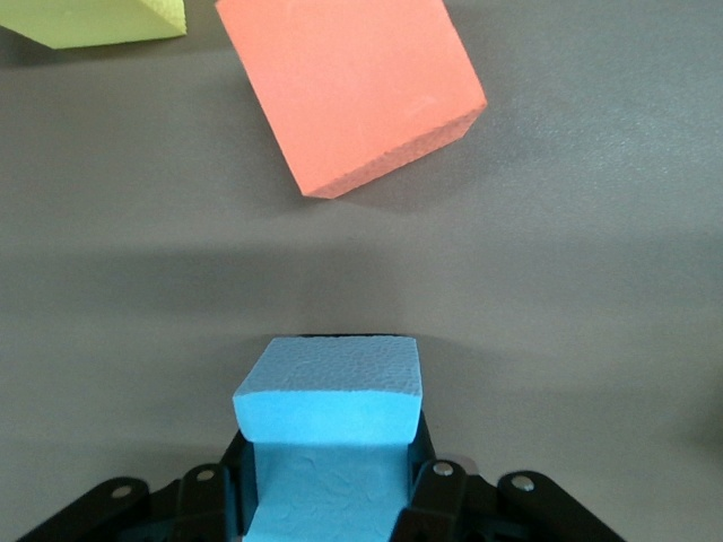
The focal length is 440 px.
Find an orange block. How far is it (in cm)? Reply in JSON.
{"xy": [367, 85], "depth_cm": 12.4}
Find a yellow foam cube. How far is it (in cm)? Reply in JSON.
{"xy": [57, 23], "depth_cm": 16.8}
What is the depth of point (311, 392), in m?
0.13
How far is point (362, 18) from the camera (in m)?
0.12
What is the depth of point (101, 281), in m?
0.20
